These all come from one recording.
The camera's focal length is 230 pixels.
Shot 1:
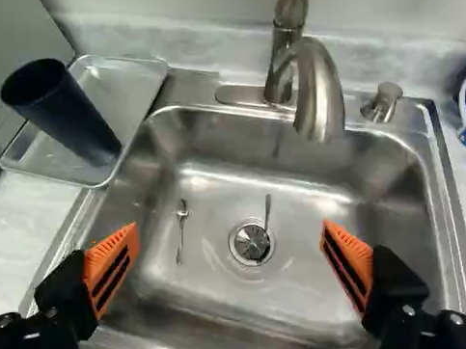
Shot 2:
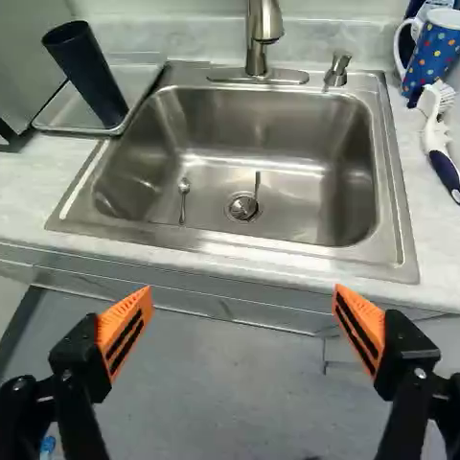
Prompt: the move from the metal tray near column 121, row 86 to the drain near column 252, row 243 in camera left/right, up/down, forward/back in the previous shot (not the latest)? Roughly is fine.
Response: Right: 306 mm, then down: 373 mm, then forward: 42 mm.

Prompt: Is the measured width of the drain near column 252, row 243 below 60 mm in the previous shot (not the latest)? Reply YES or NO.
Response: NO.

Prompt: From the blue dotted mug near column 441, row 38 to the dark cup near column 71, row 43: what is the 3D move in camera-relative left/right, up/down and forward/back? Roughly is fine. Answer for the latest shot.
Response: Left: 651 mm, then down: 27 mm, then back: 14 mm.

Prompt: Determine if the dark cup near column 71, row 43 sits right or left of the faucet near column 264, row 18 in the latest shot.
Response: Left.

